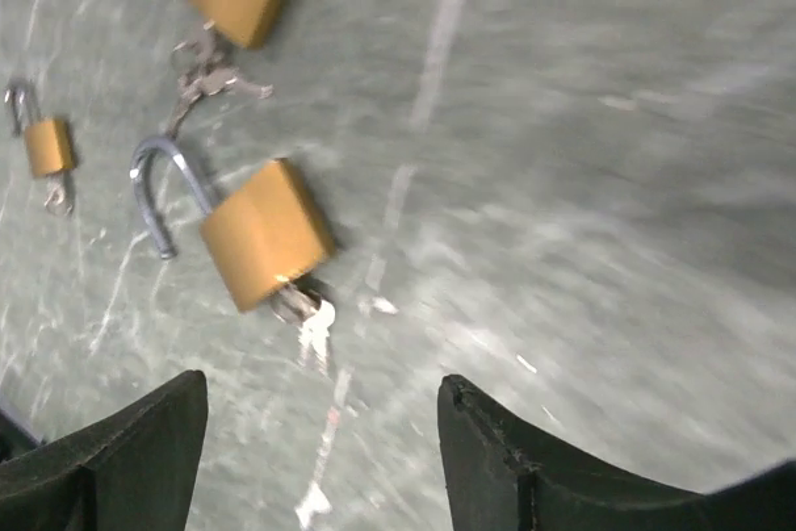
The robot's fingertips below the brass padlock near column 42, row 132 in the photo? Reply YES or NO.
YES

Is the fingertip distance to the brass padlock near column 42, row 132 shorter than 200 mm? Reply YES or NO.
NO

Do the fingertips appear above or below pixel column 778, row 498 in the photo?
above

